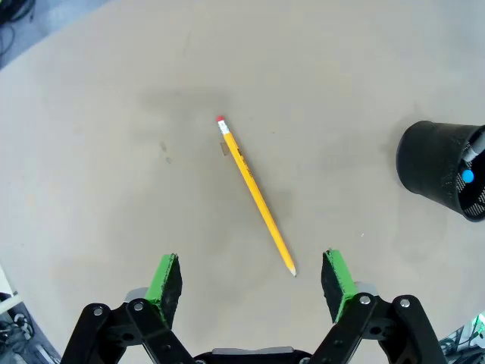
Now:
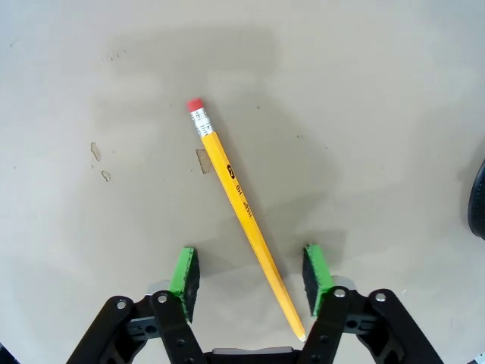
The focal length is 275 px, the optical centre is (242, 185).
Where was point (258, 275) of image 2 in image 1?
[259, 219]
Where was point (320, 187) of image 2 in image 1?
[289, 160]
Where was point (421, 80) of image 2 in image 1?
[342, 94]
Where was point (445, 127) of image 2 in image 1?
[363, 119]
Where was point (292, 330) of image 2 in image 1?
[285, 265]
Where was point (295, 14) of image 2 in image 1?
[267, 69]
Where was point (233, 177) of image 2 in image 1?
[241, 155]
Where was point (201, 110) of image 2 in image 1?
[222, 121]
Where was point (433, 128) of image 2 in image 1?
[355, 120]
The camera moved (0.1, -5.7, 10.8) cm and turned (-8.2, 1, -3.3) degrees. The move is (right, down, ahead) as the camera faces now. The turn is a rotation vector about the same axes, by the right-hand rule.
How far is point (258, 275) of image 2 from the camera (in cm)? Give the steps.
Match in image 1: (259, 219)
Lens distortion: small
With the camera's turn undone = (259, 219) rotated by (8.2, -1, 3.3) degrees = (253, 180)
Parallax in y = 180 - 275 = -95 px
Pixels from centre = 180 - 185 = -5 px
Depth = (focal length * move down - pixels from centre * move ahead) / parallax = (275 * (-5.7) - (-5) * 10.8) / (-95) = (-1567.5 - (-54)) / (-95) = -1513.5 / (-95) = 15.9 cm
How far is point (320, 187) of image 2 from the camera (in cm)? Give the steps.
Match in image 1: (289, 160)
Lens distortion: small
With the camera's turn undone = (289, 160) rotated by (8.2, -1, 3.3) degrees = (288, 122)
Parallax in y = 122 - 187 = -65 px
Pixels from centre = 122 - 185 = -63 px
Depth = (focal length * move down - pixels from centre * move ahead) / parallax = (275 * (-5.7) - (-63) * 10.8) / (-65) = (-1567.5 - (-680.4)) / (-65) = -887.1 / (-65) = 13.6 cm
